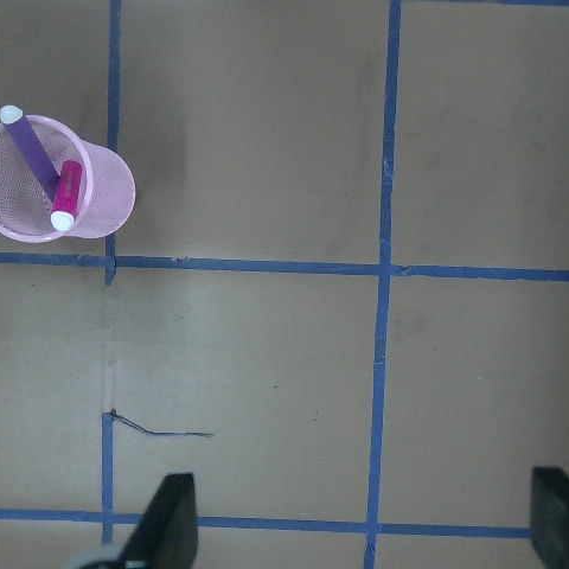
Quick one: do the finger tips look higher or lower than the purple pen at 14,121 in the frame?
In the frame, the finger tips appear lower than the purple pen at 14,121.
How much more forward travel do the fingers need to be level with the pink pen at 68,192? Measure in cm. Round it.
Approximately 25 cm.
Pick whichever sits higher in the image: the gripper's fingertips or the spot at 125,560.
In the image, the gripper's fingertips appear higher than the spot at 125,560.
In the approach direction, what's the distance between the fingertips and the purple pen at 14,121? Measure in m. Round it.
0.22 m more.
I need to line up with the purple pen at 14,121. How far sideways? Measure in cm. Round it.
21 cm to the left to line up with the purple pen at 14,121.
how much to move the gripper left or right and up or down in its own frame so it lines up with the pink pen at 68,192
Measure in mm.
The sideways and vertical offset from the gripper's axis to the pink pen at 68,192 is 194 mm to the left and 97 mm up.
